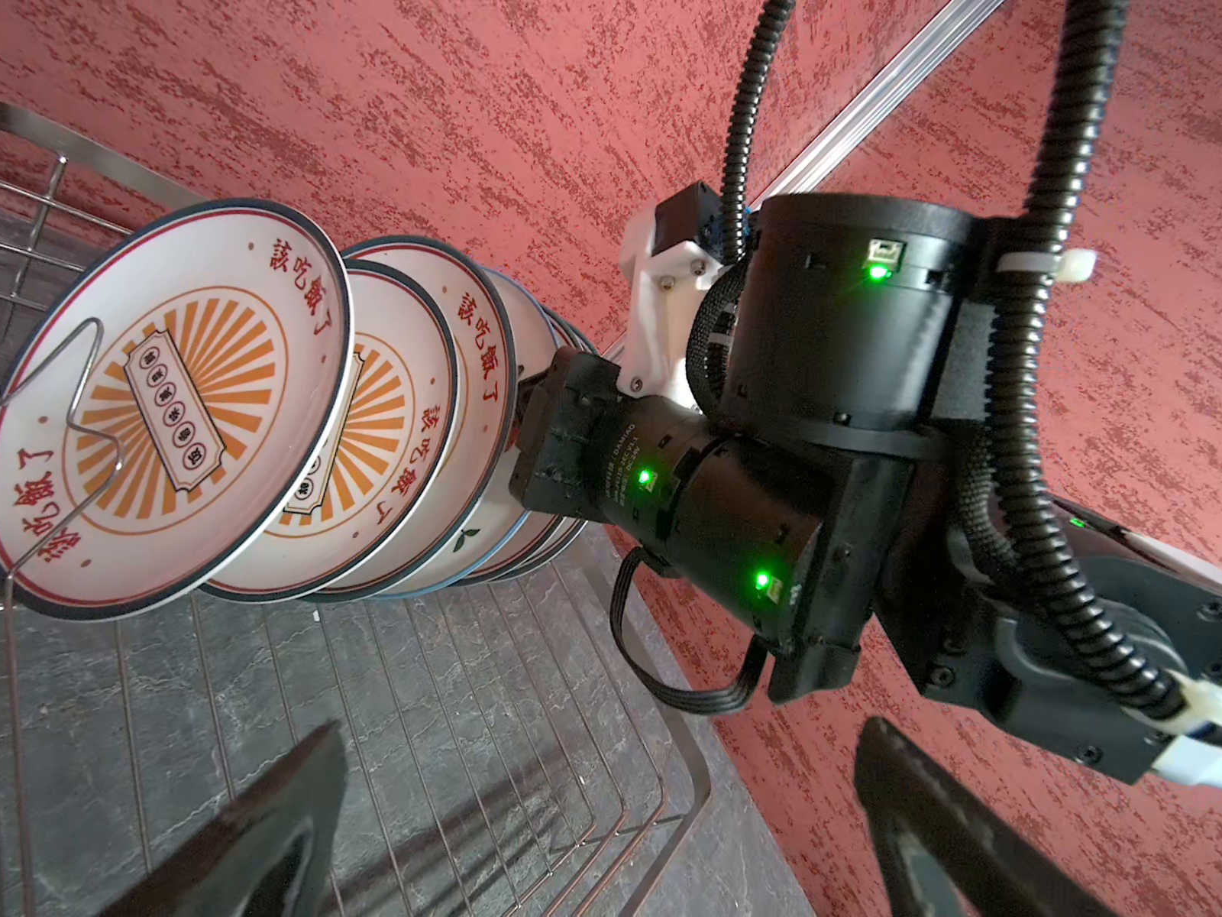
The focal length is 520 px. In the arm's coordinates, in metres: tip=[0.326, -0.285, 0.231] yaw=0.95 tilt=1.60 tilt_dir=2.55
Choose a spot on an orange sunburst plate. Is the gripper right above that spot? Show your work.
Orange sunburst plate: at (176, 413)
Going straight down, the gripper lands: below the picture
Gap right in the picture ~ -0.133 m
Gap up in the picture ~ 0.151 m
Picture right, in the arm's axes = (cos(yaw), sin(yaw)) = (cos(0.95), sin(0.95)) = (0.582, 0.813)
Picture up, in the arm's axes = (-sin(yaw), cos(yaw)) = (-0.813, 0.582)
Move = gap right * picture right + gap up * picture up = -0.133 * (0.582, 0.813) + 0.151 * (-0.813, 0.582) = (-0.200, -0.020) m
New position = tip + move = (0.326, -0.285) + (-0.200, -0.020) = (0.126, -0.305) m
Length of the move = sqrt((-0.200)**2 + (-0.020)**2) = 0.201 m
Lined up (within 0.02 m)? 0.201 >= 0.02, so no
